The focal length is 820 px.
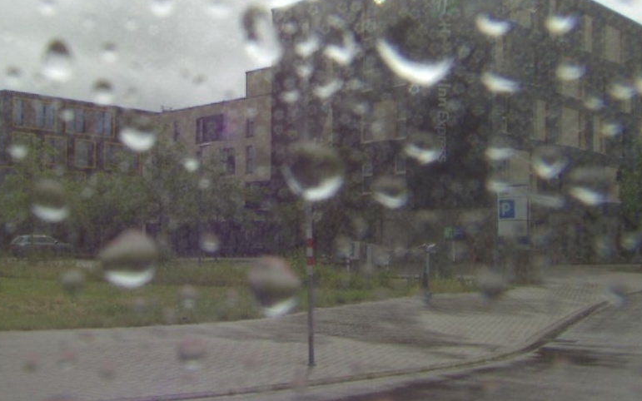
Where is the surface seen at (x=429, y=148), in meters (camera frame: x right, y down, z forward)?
(5.90, -2.78, 47.54)

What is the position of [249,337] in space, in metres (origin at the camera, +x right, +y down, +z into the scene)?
(-1.05, 1.92, 11.82)

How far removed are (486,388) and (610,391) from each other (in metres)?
1.15

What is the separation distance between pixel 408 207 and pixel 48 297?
3208 cm

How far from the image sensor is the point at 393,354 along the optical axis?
10.5 m

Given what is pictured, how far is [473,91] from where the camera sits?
45969mm

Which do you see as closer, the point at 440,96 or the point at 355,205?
the point at 440,96

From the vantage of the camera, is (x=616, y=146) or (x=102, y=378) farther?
(x=616, y=146)

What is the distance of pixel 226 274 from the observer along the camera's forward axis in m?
25.0

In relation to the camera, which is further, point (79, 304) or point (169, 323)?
point (79, 304)

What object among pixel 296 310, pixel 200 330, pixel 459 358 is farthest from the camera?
pixel 296 310

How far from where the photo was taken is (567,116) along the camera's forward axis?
5246 cm

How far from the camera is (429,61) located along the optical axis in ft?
157

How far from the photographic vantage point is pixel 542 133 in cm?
4998

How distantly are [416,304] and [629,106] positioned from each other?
46147mm

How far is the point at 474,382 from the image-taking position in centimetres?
880

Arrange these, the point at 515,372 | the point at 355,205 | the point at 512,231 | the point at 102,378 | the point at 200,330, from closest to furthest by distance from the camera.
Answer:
the point at 102,378 → the point at 515,372 → the point at 200,330 → the point at 512,231 → the point at 355,205

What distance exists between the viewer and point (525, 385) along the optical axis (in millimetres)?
8662

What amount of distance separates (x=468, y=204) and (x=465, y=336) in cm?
3322

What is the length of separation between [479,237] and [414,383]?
37.5 metres

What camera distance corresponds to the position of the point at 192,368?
28.9ft

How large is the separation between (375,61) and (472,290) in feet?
96.8

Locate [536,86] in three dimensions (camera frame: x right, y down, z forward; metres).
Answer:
(12.05, -6.25, 49.55)
